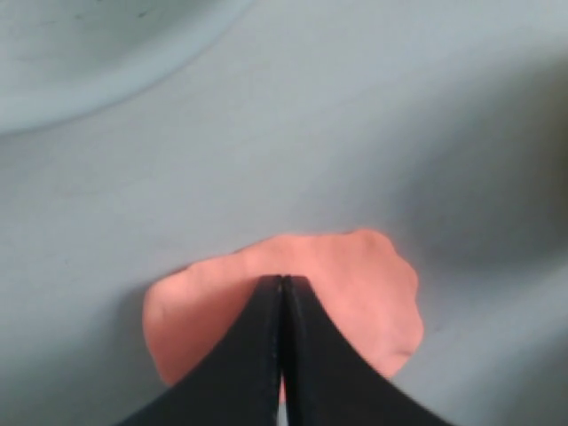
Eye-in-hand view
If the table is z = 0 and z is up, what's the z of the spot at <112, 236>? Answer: 0.000 metres.
